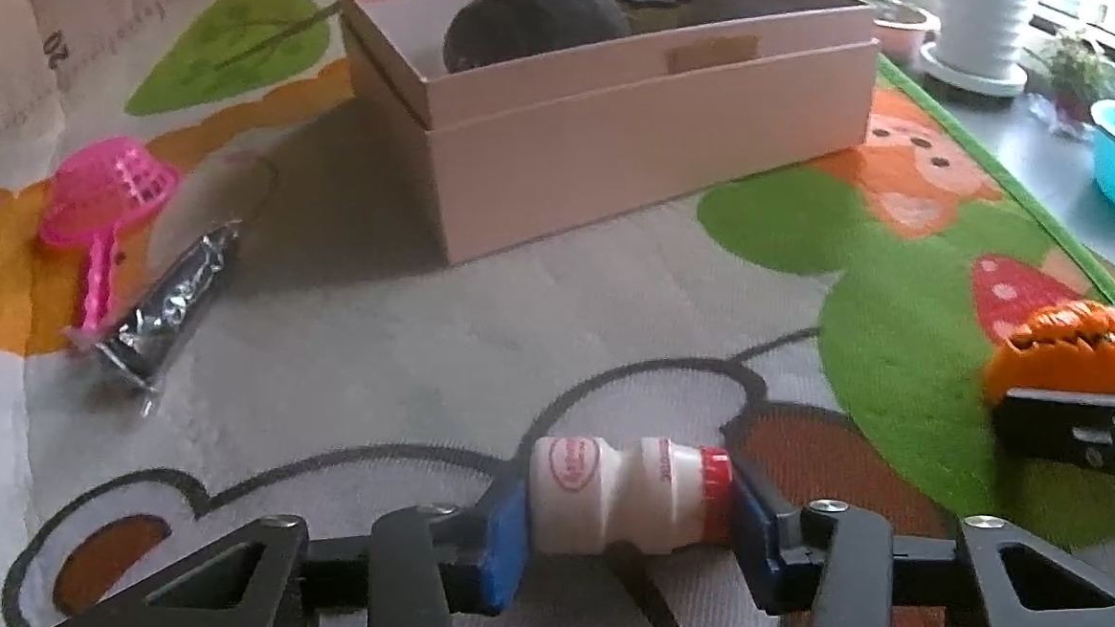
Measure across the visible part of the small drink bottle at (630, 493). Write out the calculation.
Actual size ≈ 2.0 cm
Opposite edges: (630, 444), (630, 548)
Size in pixels = 548 - 444 = 104 px
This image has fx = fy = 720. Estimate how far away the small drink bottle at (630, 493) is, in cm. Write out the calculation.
Depth = focal length × actual size / size in pixels = 720 × 2.0 / 104 = 13.8 cm
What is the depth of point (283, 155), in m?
0.318
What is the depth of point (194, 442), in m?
0.179
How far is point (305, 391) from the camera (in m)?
0.197
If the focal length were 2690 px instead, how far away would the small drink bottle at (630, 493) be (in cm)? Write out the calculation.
Depth = focal length × actual size / size in pixels = 2690 × 2.0 / 104 = 51.7 cm
